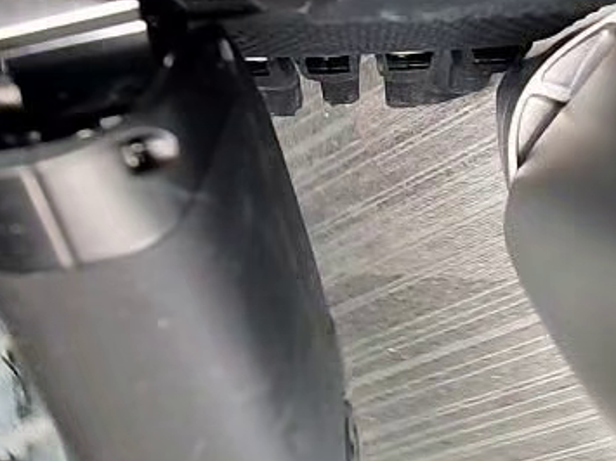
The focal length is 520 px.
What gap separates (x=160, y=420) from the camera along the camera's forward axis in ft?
0.198

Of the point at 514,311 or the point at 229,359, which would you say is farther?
the point at 514,311

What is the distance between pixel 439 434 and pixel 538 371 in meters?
0.170

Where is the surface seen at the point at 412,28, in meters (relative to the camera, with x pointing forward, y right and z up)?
(0.074, 0.015, 0.030)

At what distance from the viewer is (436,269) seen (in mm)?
651

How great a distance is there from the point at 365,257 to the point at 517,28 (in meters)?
0.608

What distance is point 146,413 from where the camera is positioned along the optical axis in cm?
6.0

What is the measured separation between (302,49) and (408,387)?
2.300ft

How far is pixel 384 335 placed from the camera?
0.707 metres

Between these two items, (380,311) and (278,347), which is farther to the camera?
(380,311)

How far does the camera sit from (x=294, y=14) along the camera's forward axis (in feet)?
0.206

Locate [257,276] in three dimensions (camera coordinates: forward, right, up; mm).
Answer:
(62, -6, -5)

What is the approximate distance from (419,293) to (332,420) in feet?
2.007

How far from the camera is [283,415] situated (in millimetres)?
68

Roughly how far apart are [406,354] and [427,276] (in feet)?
0.397

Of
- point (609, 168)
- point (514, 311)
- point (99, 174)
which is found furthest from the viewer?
point (514, 311)

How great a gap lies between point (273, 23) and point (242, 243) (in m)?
0.031

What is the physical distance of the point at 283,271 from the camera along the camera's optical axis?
6.8 cm

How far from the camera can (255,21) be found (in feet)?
0.223

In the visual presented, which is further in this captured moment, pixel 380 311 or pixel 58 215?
pixel 380 311

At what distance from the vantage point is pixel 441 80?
0.354ft

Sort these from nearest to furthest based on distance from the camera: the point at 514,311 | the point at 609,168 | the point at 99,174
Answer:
1. the point at 99,174
2. the point at 609,168
3. the point at 514,311

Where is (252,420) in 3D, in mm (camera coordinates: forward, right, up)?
(64, -6, -22)
